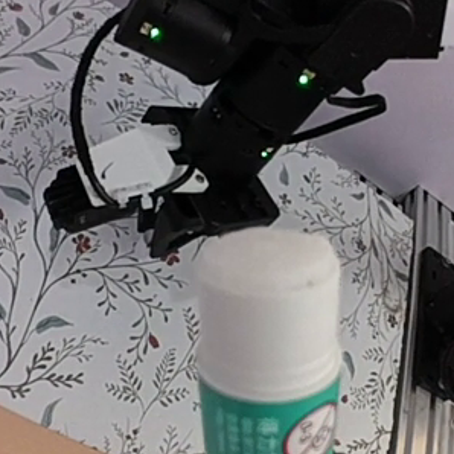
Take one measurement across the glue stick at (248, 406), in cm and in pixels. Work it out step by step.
Real size: about 1.7 cm
Endpoints: (201, 406), (335, 406)
Apparent size = 335 - 201 = 134 px
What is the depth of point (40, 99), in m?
0.44
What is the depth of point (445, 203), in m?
0.74
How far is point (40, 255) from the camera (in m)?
0.36
